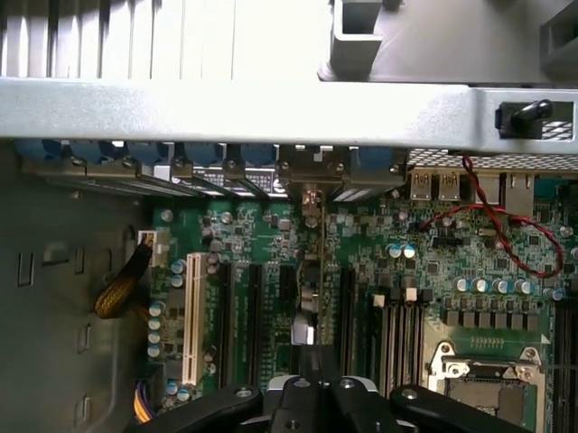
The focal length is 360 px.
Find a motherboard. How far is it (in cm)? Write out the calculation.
Position in the image: (430, 307)
Edges: (150, 294), (564, 307)
Apparent size = √((564 − 150)² + (307 − 294)²) = 414 px
Actual size ≈ 28.1 cm
Depth = focal length × actual size ÷ apparent size = 360 × 28.1 ÷ 414 = 24.4 cm
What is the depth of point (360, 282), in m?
0.243
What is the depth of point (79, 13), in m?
0.274
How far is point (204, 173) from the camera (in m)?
0.145
